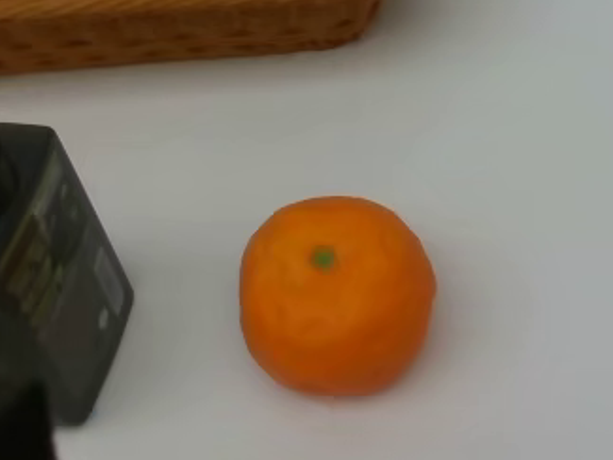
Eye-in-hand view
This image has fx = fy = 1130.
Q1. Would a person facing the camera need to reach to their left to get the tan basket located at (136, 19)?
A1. no

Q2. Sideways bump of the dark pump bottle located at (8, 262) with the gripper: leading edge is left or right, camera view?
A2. left

